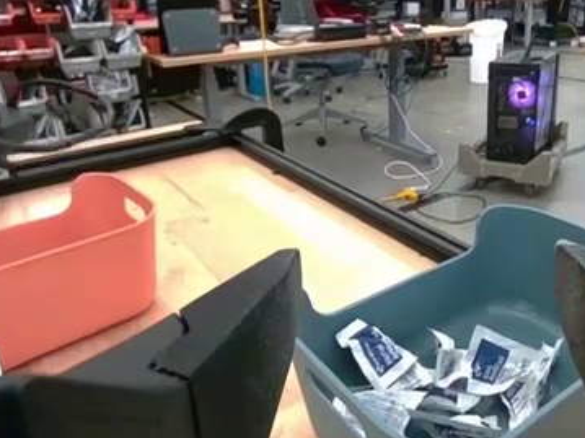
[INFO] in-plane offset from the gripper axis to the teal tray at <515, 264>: 92 millimetres right; 135 millimetres down.
